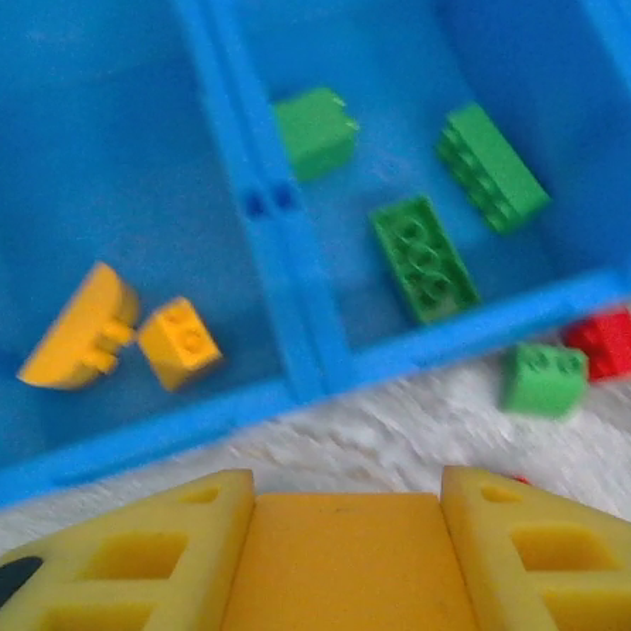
Is the stray green brick at (546,377) wider than 5 cm in width? (yes/no)
no
Toward which side of the frame must the stray red brick at (610,344) be moved to get to the orange brick at (345,569)? Say left or right.
left
In this photo, which way must the stray red brick at (610,344) travel vertically to reach the orange brick at (345,569): up or down?
down
Someone wants to drag the stray green brick at (546,377) to the orange brick at (345,569). Do they drag it right or left in the picture?
left
Moving the stray red brick at (610,344) toward the blue bin at (303,306): is that a move to the left or to the right in this view?
left
